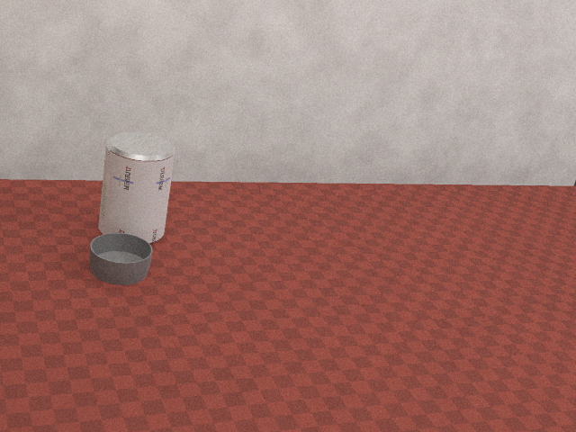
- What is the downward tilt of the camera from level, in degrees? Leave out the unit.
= 25
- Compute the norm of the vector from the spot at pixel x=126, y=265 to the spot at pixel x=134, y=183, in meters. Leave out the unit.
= 0.098
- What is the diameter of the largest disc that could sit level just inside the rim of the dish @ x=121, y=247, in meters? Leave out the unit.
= 0.061
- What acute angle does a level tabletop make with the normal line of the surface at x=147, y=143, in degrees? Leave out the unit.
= 90
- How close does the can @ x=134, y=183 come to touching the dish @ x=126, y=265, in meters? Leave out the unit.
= 0.019
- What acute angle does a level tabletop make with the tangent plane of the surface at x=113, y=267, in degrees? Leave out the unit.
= 89
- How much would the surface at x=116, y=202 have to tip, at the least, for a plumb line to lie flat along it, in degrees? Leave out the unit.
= 0
